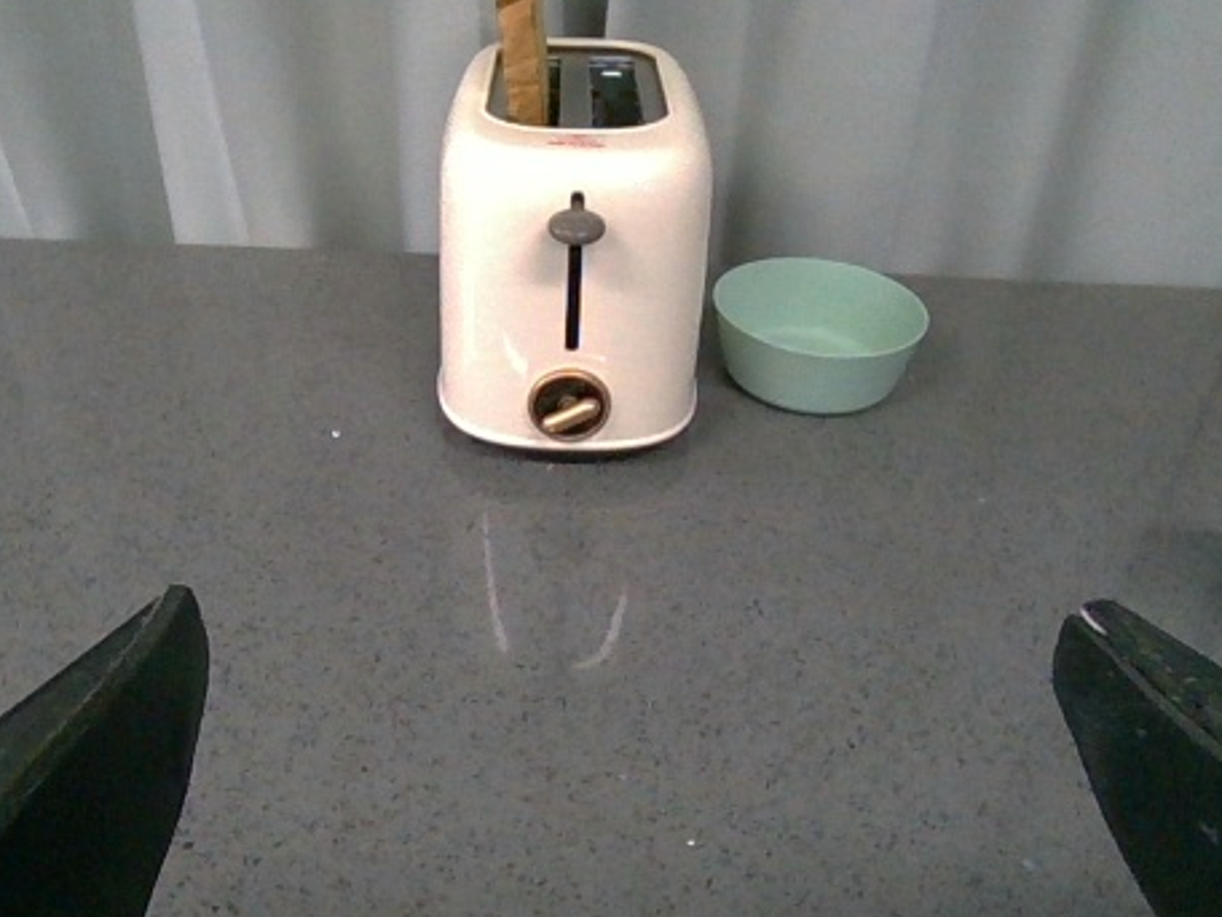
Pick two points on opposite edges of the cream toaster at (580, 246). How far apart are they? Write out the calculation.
Physical size ≈ 12.3 cm
Edge pixels: (440, 244), (705, 248)
Size in the image = √((705 − 440)² + (248 − 244)²) = 265 px
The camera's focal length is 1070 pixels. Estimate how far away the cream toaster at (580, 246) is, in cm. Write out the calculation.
Distance from the camera = focal length × physical size ÷ size in the image = 1070 × 12.3 ÷ 265 = 49.7 cm
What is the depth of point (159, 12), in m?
0.681
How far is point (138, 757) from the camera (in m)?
0.086
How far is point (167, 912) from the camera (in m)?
0.338
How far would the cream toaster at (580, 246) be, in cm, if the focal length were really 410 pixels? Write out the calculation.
Distance from the camera = focal length × physical size ÷ size in the image = 410 × 12.3 ÷ 265 = 19.0 cm
